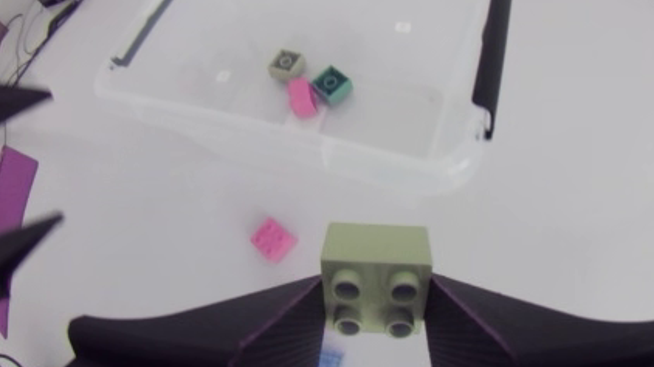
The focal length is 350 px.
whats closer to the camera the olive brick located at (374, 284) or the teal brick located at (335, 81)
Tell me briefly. Pretty sure it's the olive brick.
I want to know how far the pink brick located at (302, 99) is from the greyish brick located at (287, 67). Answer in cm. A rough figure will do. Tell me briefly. I get 5 cm.
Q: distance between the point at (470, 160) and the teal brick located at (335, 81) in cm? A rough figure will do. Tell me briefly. Around 23 cm, point to point.
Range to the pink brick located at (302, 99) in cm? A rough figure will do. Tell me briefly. 36 cm or so.
